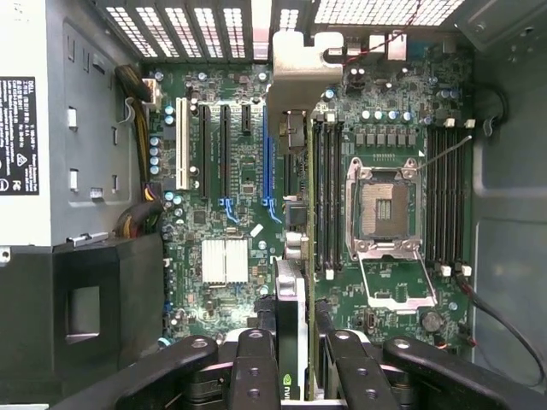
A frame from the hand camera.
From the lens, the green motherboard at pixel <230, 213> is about 318 mm away.
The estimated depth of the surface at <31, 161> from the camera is 183 mm.
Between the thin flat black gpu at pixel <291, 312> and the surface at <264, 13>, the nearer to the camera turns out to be the thin flat black gpu at pixel <291, 312>.
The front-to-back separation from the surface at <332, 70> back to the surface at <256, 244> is 223 mm.
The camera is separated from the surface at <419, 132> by 334 mm.
